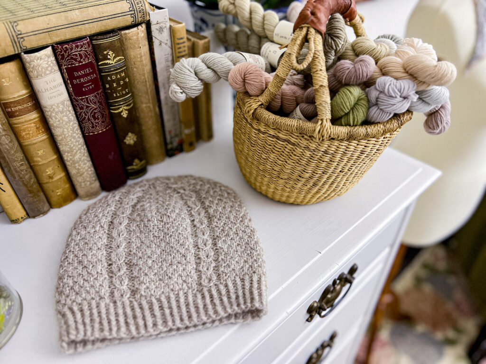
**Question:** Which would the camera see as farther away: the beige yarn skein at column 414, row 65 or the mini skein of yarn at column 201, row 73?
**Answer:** the mini skein of yarn

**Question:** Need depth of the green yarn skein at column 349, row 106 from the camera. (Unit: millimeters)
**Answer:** 492mm

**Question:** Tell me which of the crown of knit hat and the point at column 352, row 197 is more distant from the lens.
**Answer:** the point at column 352, row 197

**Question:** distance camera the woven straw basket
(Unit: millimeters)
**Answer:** 510mm

